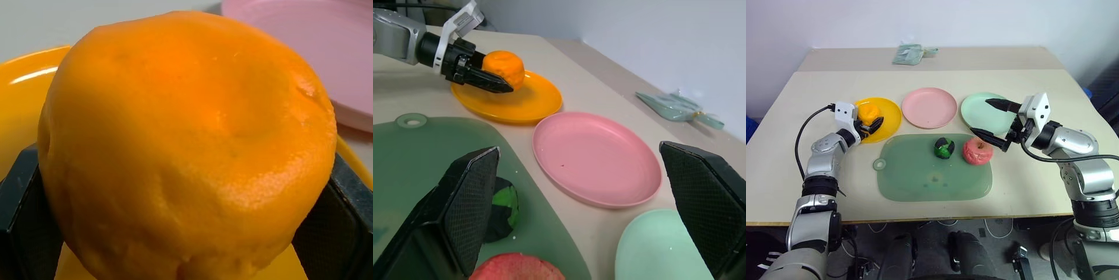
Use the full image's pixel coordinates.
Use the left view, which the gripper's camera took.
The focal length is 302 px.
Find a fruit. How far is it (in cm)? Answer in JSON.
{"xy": [188, 151], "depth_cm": 5.4}
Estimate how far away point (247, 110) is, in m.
0.060
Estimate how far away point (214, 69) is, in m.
0.064
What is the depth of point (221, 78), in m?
0.064
